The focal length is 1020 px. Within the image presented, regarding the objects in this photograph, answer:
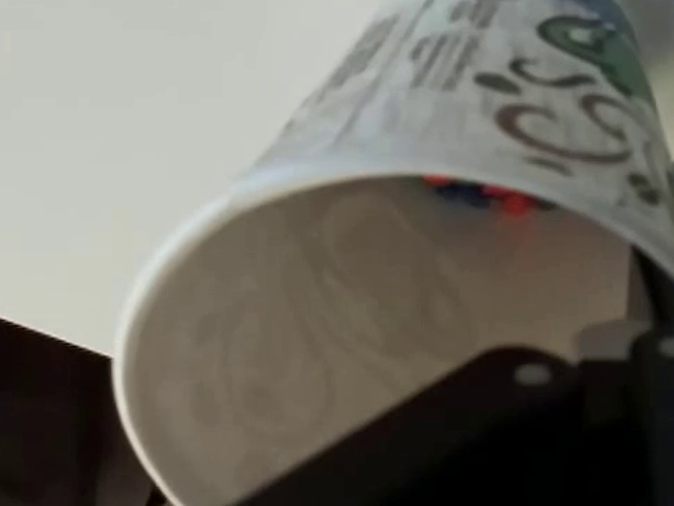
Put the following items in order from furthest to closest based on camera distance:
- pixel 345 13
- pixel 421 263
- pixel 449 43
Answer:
pixel 345 13 > pixel 421 263 > pixel 449 43

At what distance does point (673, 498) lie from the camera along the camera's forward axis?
0.089 m

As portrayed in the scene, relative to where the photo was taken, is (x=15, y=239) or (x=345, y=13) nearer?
(x=345, y=13)

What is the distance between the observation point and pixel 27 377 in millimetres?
1023

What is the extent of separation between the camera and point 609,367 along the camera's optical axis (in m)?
0.128

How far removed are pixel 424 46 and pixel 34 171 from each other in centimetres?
16.9

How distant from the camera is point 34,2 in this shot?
10.39 inches

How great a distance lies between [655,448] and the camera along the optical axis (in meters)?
0.097

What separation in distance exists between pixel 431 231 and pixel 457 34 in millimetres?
62

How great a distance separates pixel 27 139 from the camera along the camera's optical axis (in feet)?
0.966

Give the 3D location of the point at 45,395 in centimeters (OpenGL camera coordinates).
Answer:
(-29.4, -14.5, -112.1)

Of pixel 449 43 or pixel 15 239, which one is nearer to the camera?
pixel 449 43

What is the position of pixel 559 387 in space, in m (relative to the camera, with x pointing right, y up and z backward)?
(0.026, -0.016, -0.116)

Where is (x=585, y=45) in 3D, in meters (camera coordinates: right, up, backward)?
(0.043, 0.036, -0.170)

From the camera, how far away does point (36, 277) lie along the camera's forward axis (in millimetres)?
330

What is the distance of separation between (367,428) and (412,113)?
4.9cm

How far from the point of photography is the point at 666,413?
4.05 inches

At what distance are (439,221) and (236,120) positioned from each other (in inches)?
2.84

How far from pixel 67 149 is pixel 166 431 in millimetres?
154

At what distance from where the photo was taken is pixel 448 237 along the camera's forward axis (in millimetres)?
222

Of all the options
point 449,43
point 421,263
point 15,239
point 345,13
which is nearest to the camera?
point 449,43
